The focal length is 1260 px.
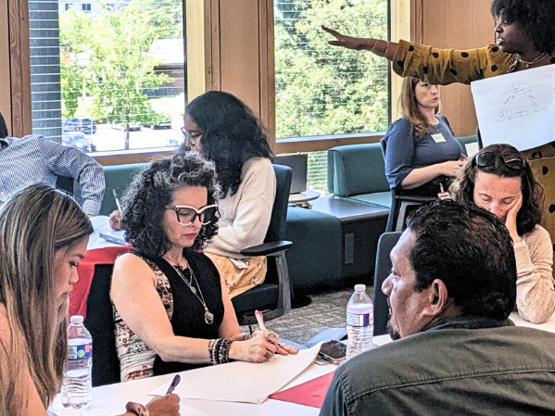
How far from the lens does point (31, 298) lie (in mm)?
2666

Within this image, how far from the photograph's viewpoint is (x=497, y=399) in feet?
6.77

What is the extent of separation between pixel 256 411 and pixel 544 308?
116 centimetres

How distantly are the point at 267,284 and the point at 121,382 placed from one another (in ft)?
6.86

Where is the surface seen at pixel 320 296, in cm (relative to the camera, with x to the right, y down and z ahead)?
(25, 51, 731)

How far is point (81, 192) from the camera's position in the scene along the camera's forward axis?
5.84 metres

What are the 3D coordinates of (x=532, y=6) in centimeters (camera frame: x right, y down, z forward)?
(79, -63, 384)

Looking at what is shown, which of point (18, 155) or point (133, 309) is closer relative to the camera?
point (133, 309)

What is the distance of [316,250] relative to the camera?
715 cm

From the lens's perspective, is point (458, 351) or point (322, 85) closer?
point (458, 351)

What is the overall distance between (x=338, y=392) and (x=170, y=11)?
589 centimetres

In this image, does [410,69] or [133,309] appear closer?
[133,309]

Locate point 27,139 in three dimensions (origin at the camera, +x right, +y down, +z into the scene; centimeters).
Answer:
(-110, -31, 587)

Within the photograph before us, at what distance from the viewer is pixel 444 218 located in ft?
7.86

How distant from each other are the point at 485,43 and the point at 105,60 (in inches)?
111

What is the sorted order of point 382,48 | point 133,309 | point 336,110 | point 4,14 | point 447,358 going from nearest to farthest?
point 447,358
point 133,309
point 382,48
point 4,14
point 336,110

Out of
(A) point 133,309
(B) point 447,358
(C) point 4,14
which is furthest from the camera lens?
(C) point 4,14

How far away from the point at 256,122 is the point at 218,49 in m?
2.66

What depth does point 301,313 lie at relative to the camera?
684cm

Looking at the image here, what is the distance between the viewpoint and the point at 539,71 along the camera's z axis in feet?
12.8

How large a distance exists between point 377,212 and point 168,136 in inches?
53.5

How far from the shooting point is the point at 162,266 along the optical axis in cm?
350

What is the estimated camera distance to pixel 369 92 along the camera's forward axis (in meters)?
8.58
